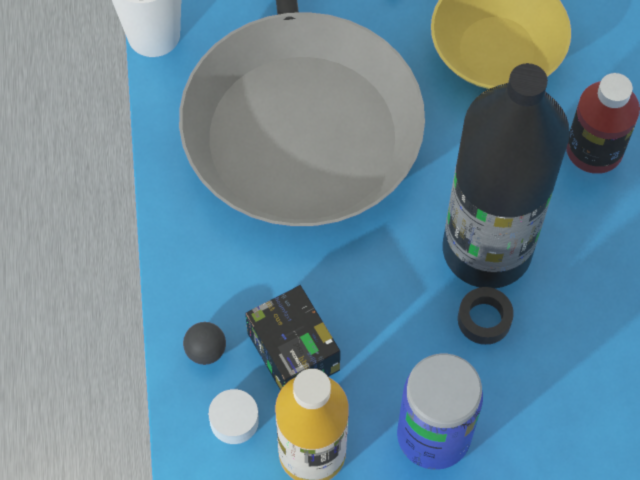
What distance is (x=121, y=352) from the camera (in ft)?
7.335

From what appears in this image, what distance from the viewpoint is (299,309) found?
4.530 ft

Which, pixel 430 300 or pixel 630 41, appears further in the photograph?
pixel 630 41

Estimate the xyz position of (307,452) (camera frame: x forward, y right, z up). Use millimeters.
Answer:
(1279, -11, -179)

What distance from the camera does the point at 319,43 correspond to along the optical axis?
1.543 metres

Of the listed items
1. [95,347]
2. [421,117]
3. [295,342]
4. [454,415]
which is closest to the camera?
[454,415]

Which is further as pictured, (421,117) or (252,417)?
(421,117)

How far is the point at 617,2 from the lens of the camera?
62.51 inches

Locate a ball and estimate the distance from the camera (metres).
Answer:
(204, 343), 1.382 metres

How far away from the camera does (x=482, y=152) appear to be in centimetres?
123.8

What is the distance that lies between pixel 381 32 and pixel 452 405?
47.2cm

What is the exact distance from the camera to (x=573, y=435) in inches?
54.56

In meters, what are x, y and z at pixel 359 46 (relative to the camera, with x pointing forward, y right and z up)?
(1.531, 0.040, 0.196)

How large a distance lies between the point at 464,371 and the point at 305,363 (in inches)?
6.25

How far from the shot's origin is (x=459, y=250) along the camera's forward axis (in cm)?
140.5

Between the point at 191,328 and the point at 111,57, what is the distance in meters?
1.146

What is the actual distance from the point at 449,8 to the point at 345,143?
182 millimetres

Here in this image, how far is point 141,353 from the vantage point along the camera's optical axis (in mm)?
2235
